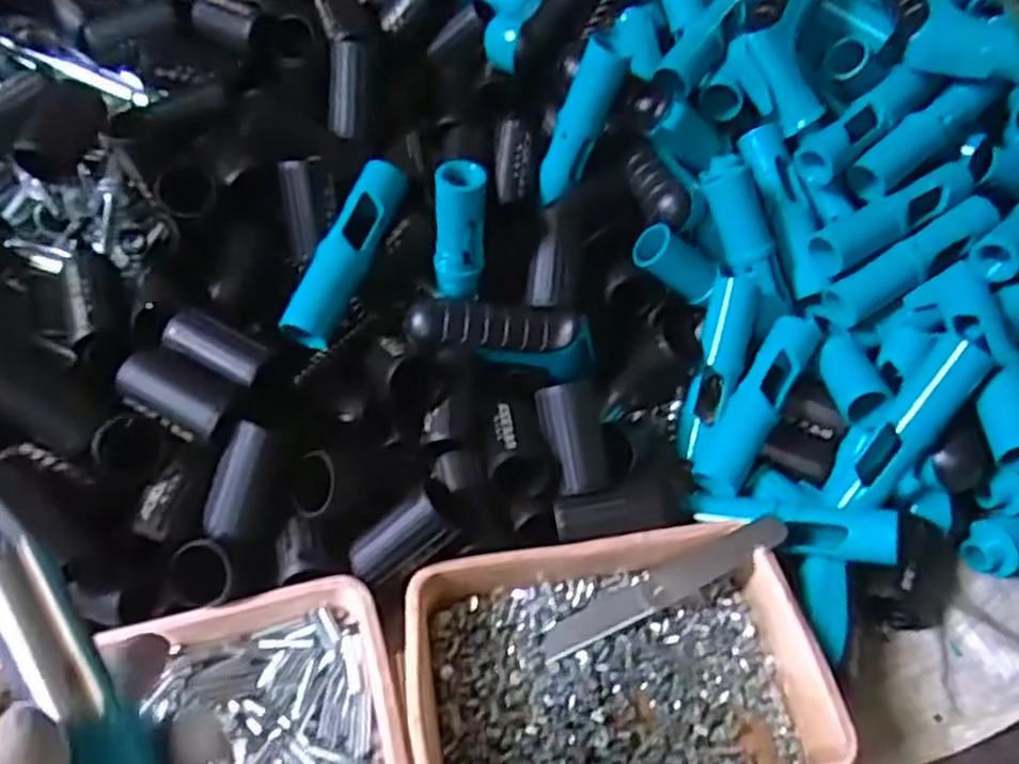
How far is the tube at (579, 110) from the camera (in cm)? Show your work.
Opposite edges: (612, 46), (545, 205)
True span ~ 11.7 cm
Span in the image = sqrt((612 - 545)**2 + (205 - 46)**2) = 173 px
Focal length ~ 780 px
Distance from the camera = focal length * true span / span in the image = 780 * 11.7 / 173 = 52.8 cm
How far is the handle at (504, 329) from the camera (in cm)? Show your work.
Opposite edges: (405, 319), (579, 334)
True span ~ 10.8 cm
Span in the image = sqrt((579 - 405)**2 + (334 - 319)**2) = 175 px
Distance from the camera = focal length * true span / span in the image = 780 * 10.8 / 175 = 48.1 cm
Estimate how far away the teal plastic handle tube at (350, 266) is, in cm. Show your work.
Opposite edges: (391, 164), (300, 344)
True span ~ 12.1 cm
Span in the image = sqrt((391 - 300)**2 + (344 - 164)**2) = 202 px
Distance from the camera = focal length * true span / span in the image = 780 * 12.1 / 202 = 46.7 cm
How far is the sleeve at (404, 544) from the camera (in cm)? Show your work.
Opposite edges: (355, 577), (439, 511)
True span ~ 5.7 cm
Span in the image = sqrt((439 - 355)**2 + (577 - 511)**2) = 107 px
Distance from the camera = focal length * true span / span in the image = 780 * 5.7 / 107 = 41.6 cm
